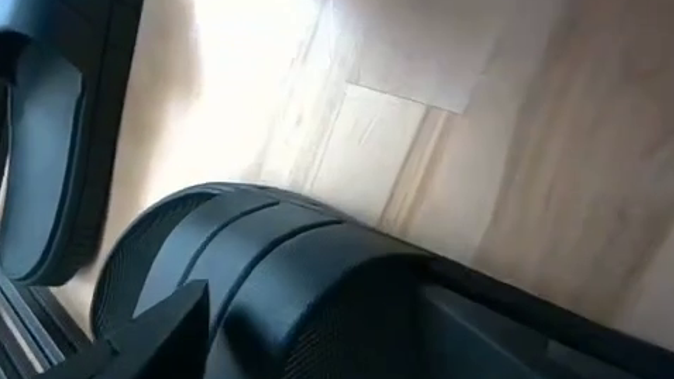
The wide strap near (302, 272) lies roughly 0.013 metres from the fingertips.
